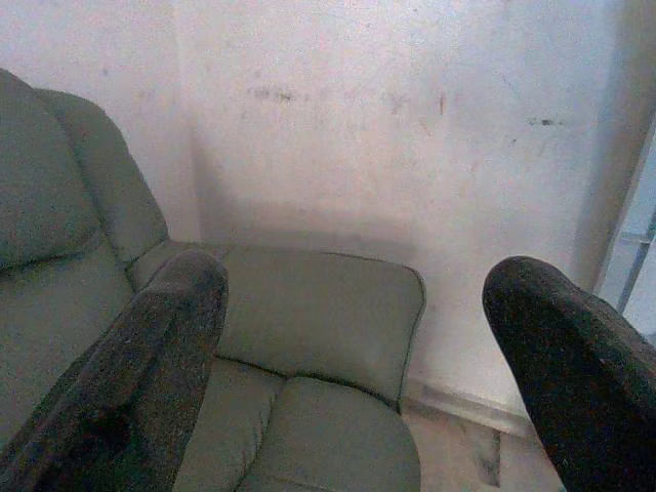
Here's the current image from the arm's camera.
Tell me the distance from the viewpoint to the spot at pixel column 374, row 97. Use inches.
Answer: ~40.2 in.
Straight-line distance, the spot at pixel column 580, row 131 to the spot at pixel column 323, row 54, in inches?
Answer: ~24.4 in.
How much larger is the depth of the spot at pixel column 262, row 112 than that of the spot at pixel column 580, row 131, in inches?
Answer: ~12.7 in.
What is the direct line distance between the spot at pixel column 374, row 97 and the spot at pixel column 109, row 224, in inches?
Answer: ~26.3 in.
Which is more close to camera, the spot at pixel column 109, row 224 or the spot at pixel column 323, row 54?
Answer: The spot at pixel column 109, row 224.
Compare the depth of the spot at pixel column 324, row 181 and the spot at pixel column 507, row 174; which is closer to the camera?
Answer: The spot at pixel column 507, row 174.
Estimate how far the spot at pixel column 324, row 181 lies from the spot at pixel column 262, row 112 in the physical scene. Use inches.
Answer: ~10.5 in.
